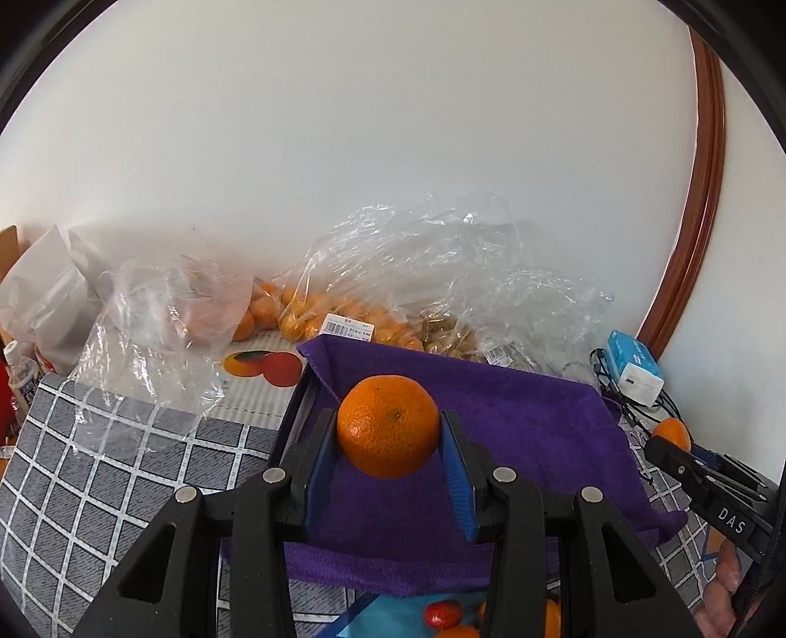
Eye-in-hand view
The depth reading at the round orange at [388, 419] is 0.099 m.
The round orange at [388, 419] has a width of 0.036 m.
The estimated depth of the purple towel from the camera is 0.169 m.
